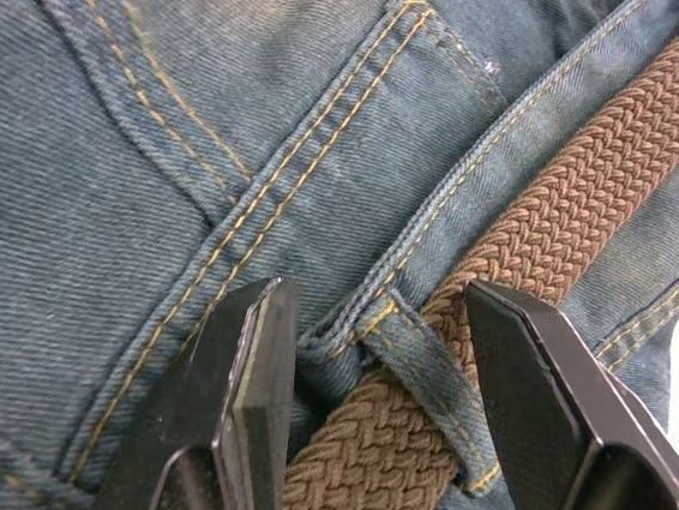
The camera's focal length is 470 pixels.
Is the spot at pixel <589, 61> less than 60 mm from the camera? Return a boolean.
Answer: False
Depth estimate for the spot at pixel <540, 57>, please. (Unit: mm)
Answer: The camera is 148 mm from the spot at pixel <540, 57>.
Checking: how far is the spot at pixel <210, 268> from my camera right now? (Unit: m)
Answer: The camera is 0.094 m from the spot at pixel <210, 268>.
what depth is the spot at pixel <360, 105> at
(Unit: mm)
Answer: Around 114 mm.
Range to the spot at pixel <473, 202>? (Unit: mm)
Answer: Approximately 115 mm.
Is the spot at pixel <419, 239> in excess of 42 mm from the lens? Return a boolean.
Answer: True
